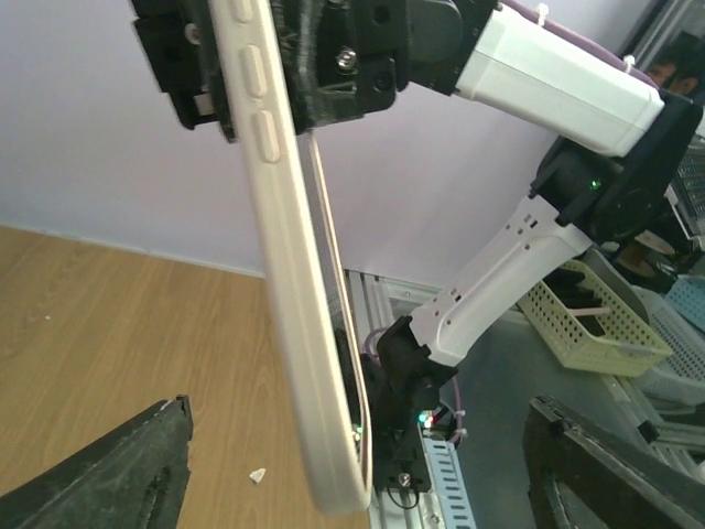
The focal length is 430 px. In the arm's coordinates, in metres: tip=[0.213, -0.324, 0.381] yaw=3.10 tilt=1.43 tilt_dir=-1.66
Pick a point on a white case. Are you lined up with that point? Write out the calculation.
White case: pixel (338, 474)
Where the gripper would land if it went straight down: (354, 424)
Offset right in the image ≈ -0.001 m
Offset up in the image ≈ -0.008 m
Image right, in the arm's axes = (cos(yaw), sin(yaw)) = (cos(3.10), sin(3.10)) = (-0.999, 0.042)
Image up, in the arm's axes = (-sin(yaw), cos(yaw)) = (-0.042, -0.999)
Move = offset right × image right + offset up × image up = -0.001 × (-0.999, 0.042) + (-0.008) × (-0.042, -0.999) = (0.001, 0.008) m
New position = tip + move = (0.213, -0.324) + (0.001, 0.008) = (0.214, -0.316) m
Length of the move = √(0.001² + 0.008²) = 0.008 m
Lined up (within 0.02 m)? 0.008 < 0.02, so yes
